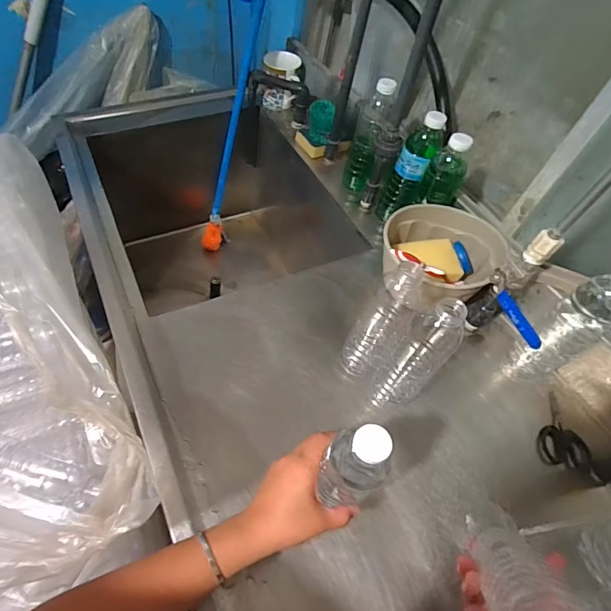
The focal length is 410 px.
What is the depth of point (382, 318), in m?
0.535
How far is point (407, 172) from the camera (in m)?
0.691
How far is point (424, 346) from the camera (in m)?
0.492
